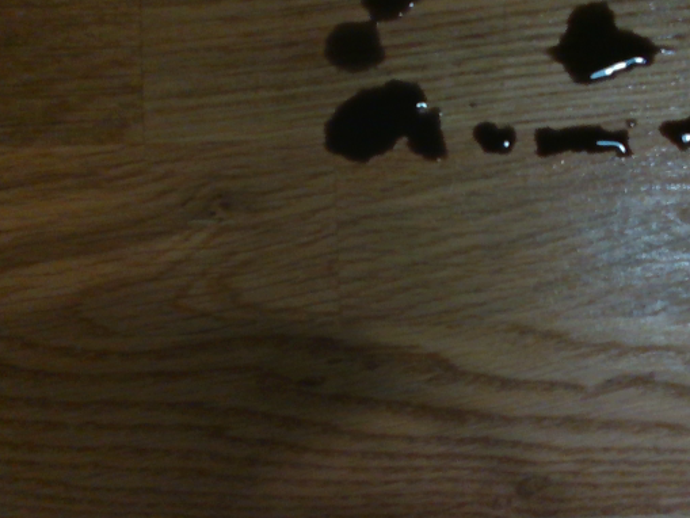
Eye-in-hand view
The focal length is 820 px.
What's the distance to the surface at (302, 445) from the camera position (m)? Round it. 0.17
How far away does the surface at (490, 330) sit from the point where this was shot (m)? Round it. 0.17
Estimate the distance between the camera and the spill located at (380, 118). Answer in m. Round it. 0.18
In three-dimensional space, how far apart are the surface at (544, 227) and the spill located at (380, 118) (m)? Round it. 0.04
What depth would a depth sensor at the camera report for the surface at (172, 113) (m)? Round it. 0.18
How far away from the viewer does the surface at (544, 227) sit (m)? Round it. 0.17
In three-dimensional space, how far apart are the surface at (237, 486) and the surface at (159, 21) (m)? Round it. 0.10
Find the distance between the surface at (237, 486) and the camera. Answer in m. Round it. 0.17
